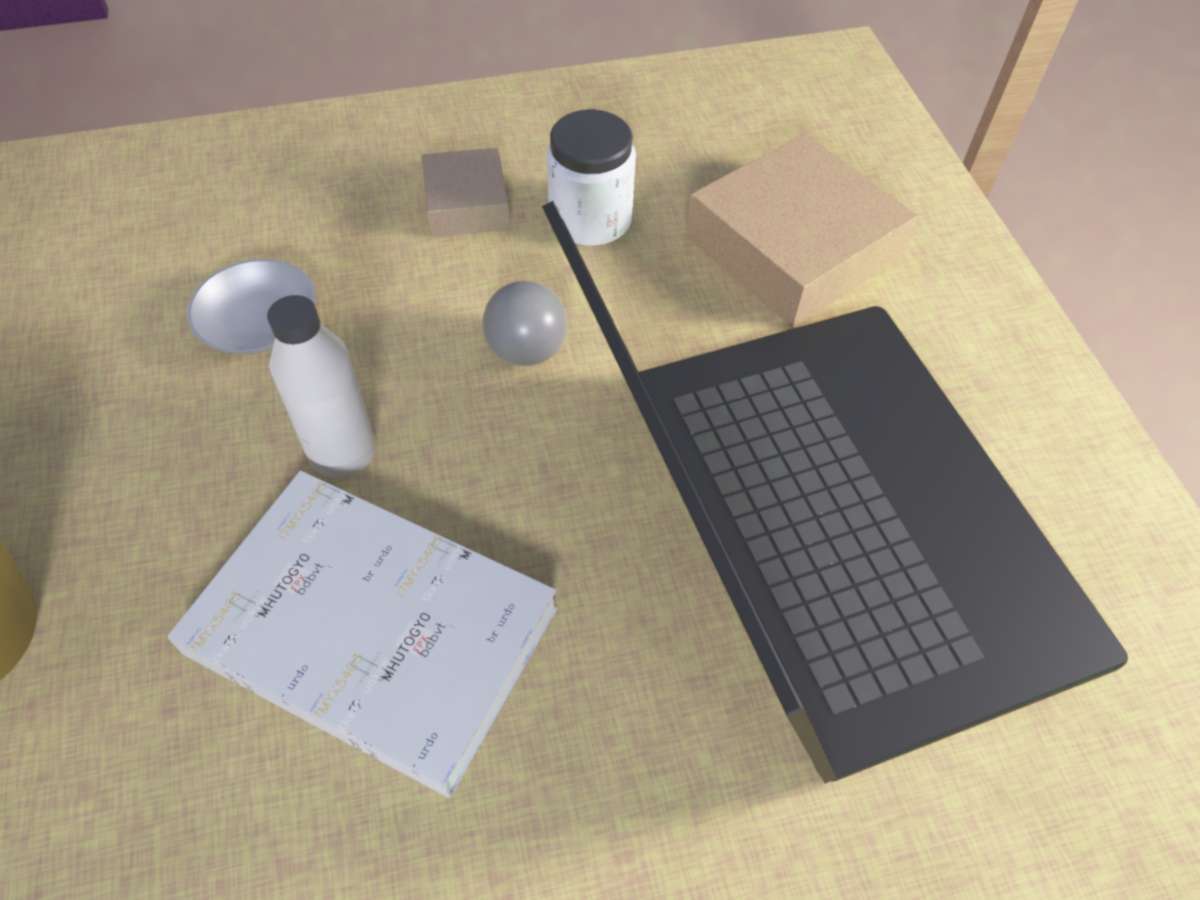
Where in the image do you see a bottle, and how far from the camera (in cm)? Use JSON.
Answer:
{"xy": [319, 389], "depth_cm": 62.3}

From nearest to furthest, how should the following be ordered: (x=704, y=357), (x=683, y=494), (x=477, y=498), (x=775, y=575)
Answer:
(x=683, y=494) → (x=775, y=575) → (x=477, y=498) → (x=704, y=357)

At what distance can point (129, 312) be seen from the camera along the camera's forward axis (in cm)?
79.3

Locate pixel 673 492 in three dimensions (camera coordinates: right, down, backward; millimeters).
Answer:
(54, 31, -707)

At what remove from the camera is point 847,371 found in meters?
0.758

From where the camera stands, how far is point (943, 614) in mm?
643

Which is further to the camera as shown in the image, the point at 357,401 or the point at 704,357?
the point at 704,357

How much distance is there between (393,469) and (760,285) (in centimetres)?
33.8

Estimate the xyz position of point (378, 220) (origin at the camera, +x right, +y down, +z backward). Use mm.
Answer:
(-199, -206, -859)

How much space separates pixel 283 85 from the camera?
2349mm

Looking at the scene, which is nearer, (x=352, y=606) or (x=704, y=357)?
(x=352, y=606)

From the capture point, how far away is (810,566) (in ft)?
2.166

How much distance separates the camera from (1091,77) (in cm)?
243.0

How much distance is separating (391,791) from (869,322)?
0.511 metres

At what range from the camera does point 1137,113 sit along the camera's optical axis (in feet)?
7.717

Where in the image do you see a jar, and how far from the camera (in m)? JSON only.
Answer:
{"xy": [592, 174], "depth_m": 0.778}

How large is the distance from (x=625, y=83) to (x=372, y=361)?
0.422 meters

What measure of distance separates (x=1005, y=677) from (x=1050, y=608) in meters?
0.064

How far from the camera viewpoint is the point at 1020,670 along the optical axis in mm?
622
